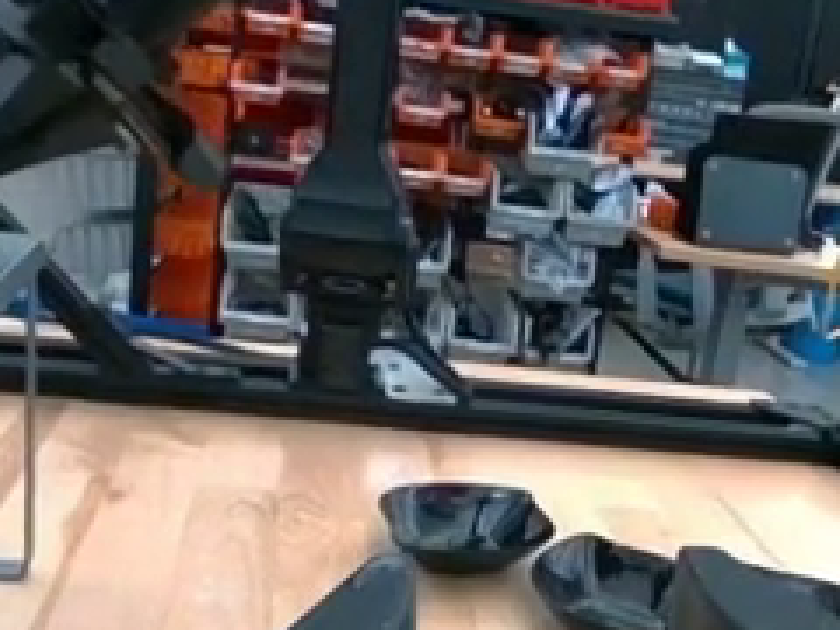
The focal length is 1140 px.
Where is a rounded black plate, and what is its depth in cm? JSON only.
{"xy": [470, 530], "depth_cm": 57.4}
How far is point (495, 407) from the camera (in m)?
0.78
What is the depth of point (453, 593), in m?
0.55
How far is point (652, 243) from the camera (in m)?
2.34
